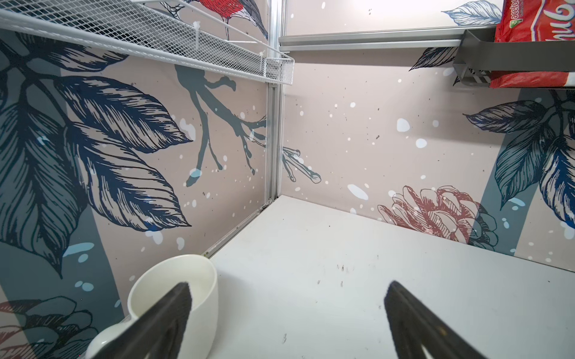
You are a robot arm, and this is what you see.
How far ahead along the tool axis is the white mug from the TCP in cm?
10.6

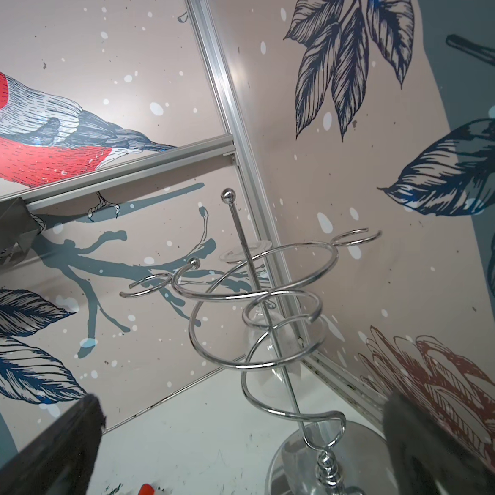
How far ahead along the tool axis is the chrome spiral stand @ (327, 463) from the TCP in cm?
10.4

